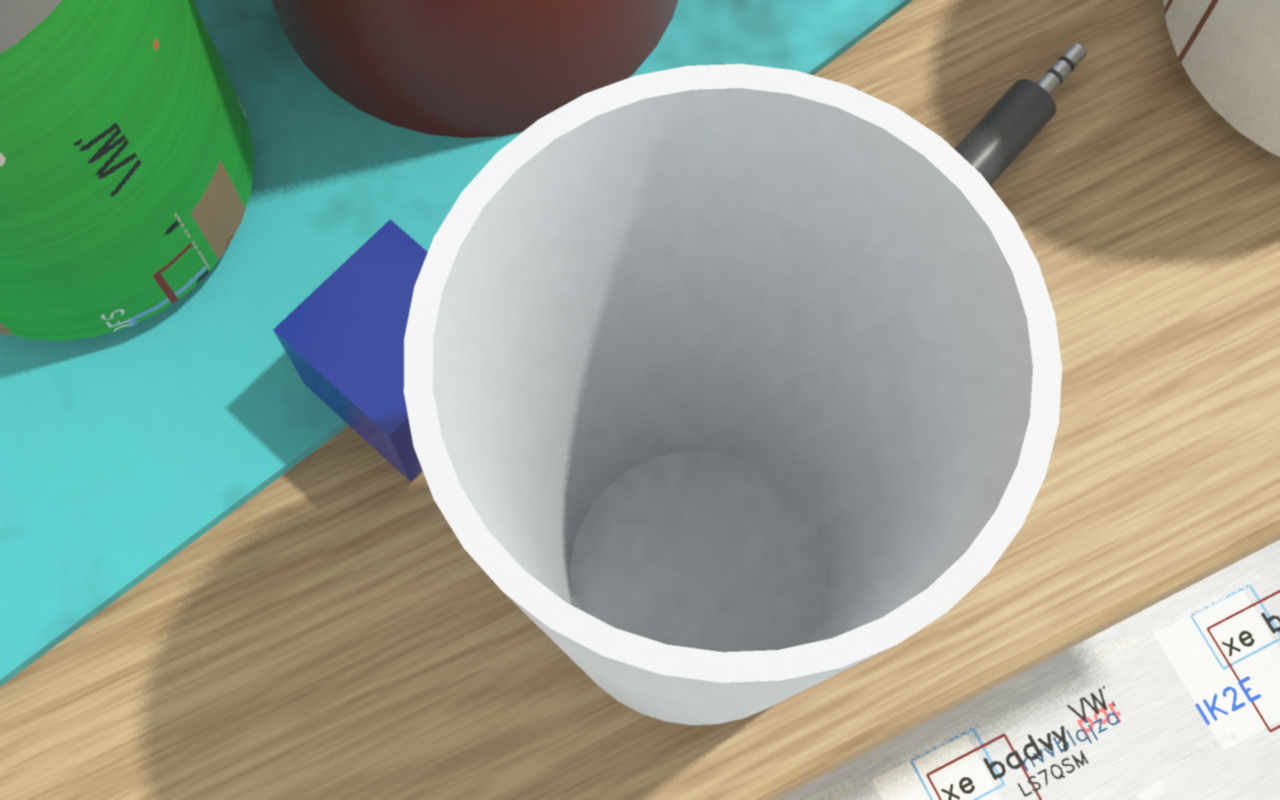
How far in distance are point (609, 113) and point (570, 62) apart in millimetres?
105

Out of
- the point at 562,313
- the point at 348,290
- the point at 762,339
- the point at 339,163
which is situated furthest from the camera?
the point at 339,163

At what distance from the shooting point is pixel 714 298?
23.0 centimetres

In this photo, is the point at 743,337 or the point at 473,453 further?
the point at 743,337

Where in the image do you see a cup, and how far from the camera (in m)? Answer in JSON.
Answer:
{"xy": [731, 382], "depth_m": 0.255}

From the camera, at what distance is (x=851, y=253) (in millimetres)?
208

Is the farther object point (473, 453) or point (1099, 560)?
point (1099, 560)

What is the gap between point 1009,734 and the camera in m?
0.952

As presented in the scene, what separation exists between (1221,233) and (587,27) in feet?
0.395

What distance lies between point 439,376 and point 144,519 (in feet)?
0.396

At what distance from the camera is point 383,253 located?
26.5 cm

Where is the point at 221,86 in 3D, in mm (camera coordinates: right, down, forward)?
(-69, -52, 271)

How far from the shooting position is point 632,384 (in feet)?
0.822

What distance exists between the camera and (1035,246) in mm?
298

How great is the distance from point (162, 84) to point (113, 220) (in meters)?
0.024

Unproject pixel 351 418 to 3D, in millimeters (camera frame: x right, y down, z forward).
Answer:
(-48, 3, 274)

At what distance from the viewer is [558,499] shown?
0.840 ft

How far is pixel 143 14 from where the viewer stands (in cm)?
23.0
